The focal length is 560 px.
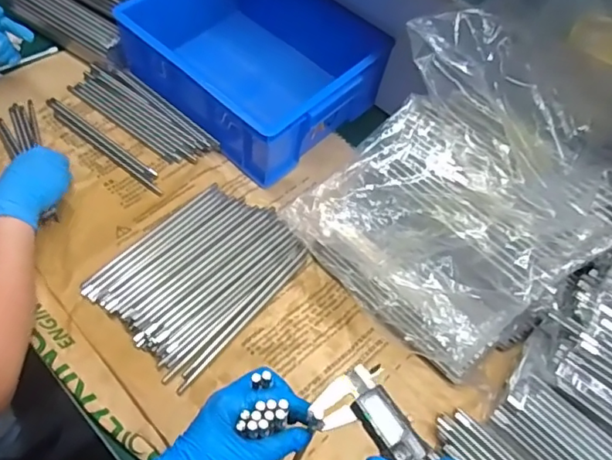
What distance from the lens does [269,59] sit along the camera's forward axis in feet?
3.156

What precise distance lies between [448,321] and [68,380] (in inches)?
16.62

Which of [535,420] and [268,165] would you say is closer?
[535,420]

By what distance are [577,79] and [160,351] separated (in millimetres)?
550

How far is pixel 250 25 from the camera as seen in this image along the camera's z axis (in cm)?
98.3

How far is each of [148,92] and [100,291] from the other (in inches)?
14.08

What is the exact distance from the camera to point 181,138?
0.827 meters

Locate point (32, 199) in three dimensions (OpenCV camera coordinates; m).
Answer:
(-0.339, -0.038, 0.662)

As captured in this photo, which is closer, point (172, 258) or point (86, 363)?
point (86, 363)

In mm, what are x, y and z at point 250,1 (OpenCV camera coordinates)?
(-98, -401, 969)

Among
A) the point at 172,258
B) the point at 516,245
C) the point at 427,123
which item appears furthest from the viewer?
the point at 172,258

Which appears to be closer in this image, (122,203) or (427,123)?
(427,123)

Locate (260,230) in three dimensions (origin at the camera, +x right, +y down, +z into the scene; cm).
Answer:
(-6.5, 0.0, 76.2)

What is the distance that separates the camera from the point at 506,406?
62.2cm

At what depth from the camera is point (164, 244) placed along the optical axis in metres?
0.728

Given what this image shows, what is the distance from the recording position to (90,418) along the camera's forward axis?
1.974ft

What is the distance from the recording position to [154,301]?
2.235ft

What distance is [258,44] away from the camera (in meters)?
0.976

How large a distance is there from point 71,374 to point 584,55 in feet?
2.161

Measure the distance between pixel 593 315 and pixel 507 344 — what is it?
110mm

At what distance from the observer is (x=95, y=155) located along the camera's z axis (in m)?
0.801

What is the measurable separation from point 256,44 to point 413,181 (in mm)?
473

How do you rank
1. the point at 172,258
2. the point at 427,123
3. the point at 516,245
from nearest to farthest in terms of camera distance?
the point at 516,245
the point at 427,123
the point at 172,258
